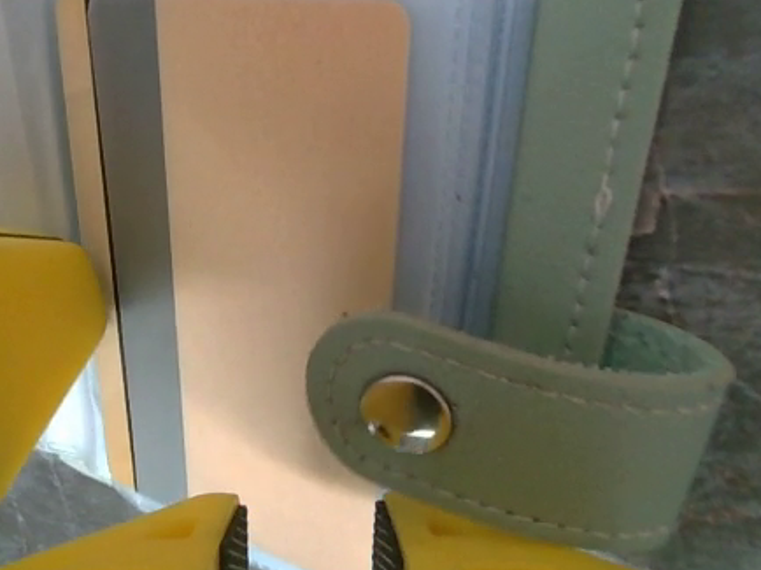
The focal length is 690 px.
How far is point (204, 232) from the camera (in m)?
0.097
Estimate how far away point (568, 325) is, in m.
0.080
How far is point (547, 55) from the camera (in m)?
0.073
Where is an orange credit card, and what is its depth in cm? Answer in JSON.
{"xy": [267, 235], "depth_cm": 9.2}
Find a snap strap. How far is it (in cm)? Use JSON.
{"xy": [530, 413], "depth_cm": 6.9}
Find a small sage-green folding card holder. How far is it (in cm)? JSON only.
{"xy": [583, 113], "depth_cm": 7.3}
